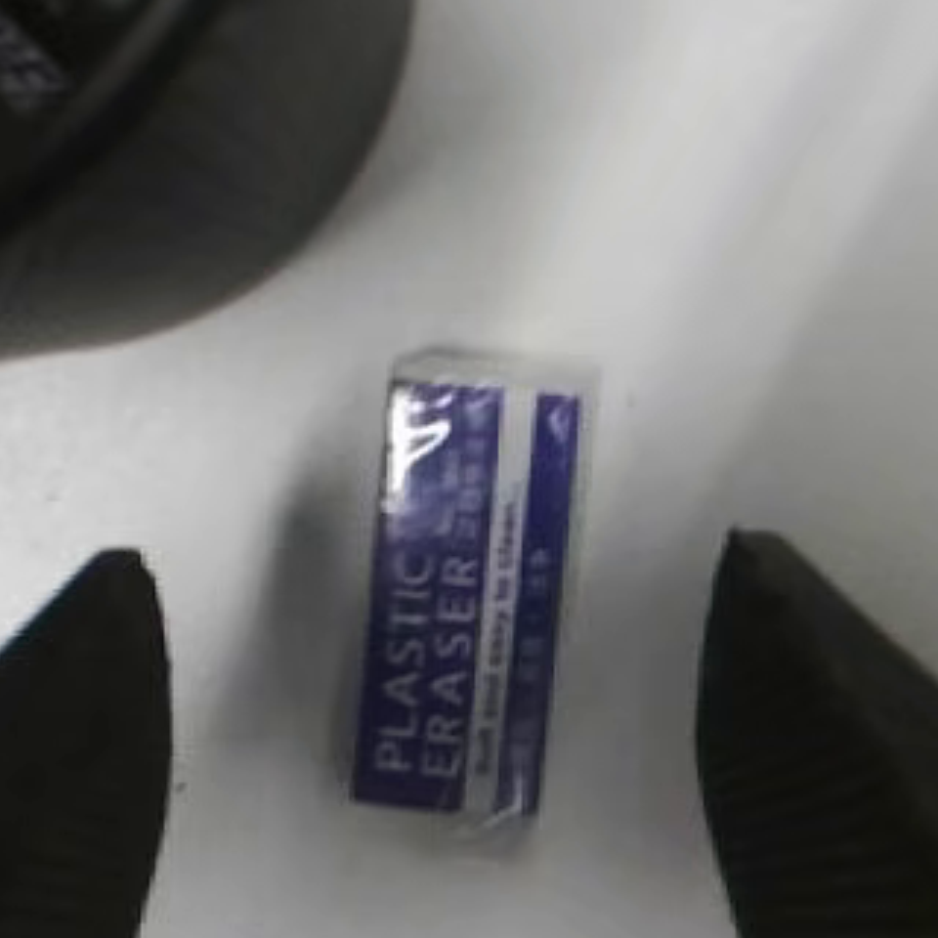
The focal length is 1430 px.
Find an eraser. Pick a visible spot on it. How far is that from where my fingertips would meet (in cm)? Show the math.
Where the fingertips would meet: pixel (442, 657), depth ≈ 12.1 cm
Eraser: pixel (482, 482), depth ≈ 13.1 cm
Forward = object depth − fingertip depth = 13.1 − 12.1 = 1.0 cm
Right of the fingertips ≈ 0.3 cm
Down from the fingertips ≈ -1.4 cm
Total distance = √(forward² + right² + down²) = √(1.0² + 0.3² + (-1.4)²) = 1.7 cm
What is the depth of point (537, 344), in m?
0.141
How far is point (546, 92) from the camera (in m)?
0.140
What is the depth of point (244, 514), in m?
0.142
